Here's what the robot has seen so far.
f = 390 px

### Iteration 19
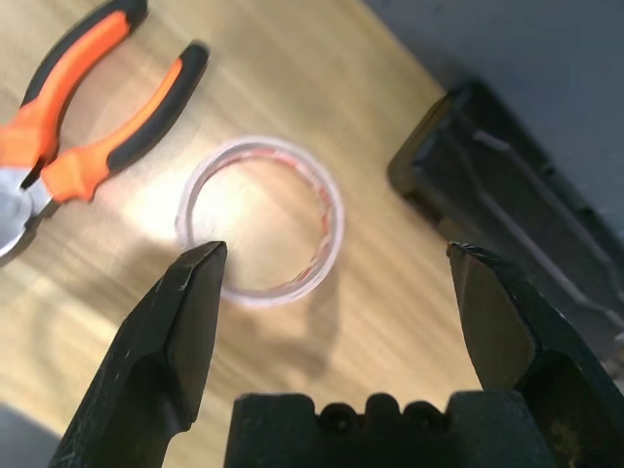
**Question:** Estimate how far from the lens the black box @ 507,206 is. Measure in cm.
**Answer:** 23.5 cm

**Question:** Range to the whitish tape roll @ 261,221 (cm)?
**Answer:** 21.9 cm

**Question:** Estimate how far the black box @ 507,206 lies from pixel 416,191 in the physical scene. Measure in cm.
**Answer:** 5.9 cm

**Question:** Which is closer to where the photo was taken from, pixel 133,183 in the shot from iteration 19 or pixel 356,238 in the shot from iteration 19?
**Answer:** pixel 133,183 in the shot from iteration 19


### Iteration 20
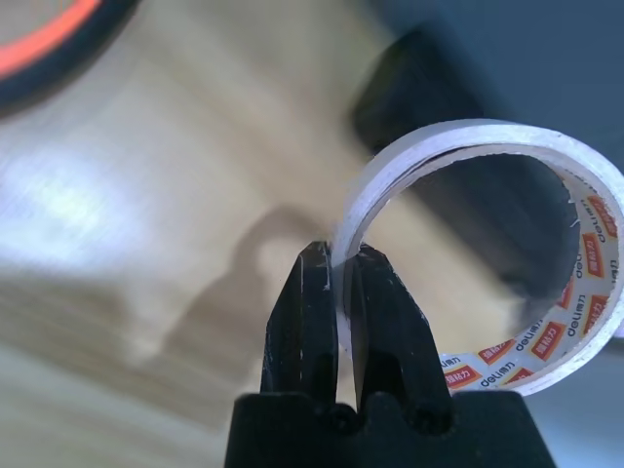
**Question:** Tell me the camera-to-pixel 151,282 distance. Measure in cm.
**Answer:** 15.0 cm

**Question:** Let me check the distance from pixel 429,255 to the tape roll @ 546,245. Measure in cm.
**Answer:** 9.1 cm

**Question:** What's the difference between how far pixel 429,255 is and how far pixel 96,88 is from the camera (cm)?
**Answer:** 10.0 cm

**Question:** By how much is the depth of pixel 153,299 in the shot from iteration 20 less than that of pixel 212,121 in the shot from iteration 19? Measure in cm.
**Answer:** 6.2 cm


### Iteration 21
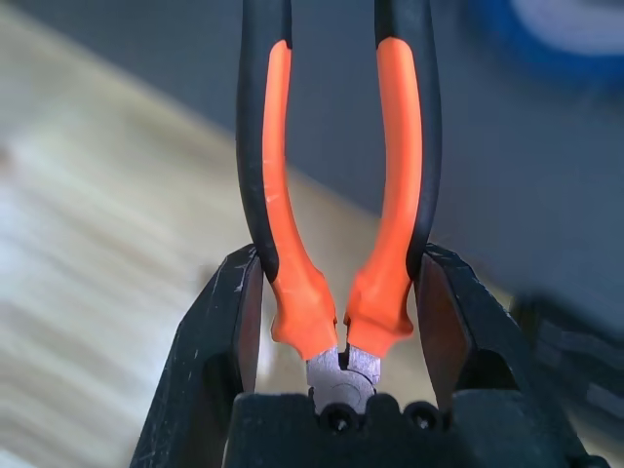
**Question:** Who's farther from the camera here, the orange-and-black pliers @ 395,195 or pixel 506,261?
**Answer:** pixel 506,261

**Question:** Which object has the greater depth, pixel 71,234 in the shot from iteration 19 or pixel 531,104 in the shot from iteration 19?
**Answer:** pixel 531,104 in the shot from iteration 19

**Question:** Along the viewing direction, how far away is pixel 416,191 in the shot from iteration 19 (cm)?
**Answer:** 22.6 cm

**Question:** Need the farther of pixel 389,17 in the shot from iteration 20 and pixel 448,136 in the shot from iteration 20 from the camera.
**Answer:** pixel 389,17 in the shot from iteration 20

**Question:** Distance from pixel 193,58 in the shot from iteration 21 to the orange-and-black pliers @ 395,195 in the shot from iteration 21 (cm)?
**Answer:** 21.9 cm

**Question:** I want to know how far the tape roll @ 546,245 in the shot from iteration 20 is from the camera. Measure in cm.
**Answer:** 26.8 cm

